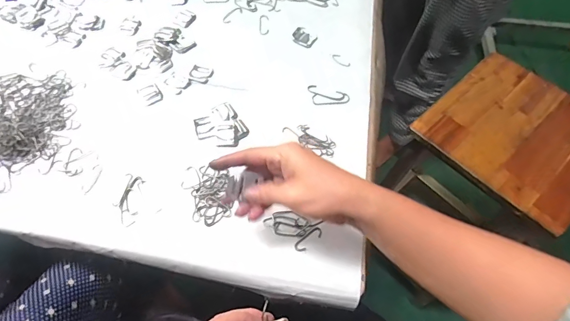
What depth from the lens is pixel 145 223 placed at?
1.413 feet

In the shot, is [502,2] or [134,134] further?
[502,2]

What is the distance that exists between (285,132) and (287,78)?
0.096 m

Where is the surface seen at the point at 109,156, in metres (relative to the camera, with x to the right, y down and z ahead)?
(-0.230, -0.005, 0.475)

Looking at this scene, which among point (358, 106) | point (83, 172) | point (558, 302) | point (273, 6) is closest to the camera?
point (558, 302)

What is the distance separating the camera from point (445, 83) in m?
1.084

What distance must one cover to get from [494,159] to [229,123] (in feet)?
1.591

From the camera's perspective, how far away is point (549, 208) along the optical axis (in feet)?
2.201

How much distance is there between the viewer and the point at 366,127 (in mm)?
520

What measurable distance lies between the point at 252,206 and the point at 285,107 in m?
0.203

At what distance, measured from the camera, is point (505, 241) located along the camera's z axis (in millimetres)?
329

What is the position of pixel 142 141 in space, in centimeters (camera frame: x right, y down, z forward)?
(-19.1, -2.5, 49.1)

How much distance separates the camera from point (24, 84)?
52.5 centimetres

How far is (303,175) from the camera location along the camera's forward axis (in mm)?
327

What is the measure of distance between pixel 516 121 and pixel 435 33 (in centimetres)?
31.1

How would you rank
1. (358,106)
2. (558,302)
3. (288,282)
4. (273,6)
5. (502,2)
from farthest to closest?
(502,2) → (273,6) → (358,106) → (288,282) → (558,302)

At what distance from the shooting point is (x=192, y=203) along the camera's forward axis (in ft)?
1.469

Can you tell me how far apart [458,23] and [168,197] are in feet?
2.560

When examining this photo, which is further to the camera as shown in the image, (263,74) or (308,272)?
(263,74)

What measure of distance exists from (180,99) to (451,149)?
48.7 centimetres

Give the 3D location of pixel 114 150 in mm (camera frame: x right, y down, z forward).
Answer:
(-226, -13, 480)

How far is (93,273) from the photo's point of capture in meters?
0.534

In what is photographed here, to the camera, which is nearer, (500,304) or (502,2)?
(500,304)
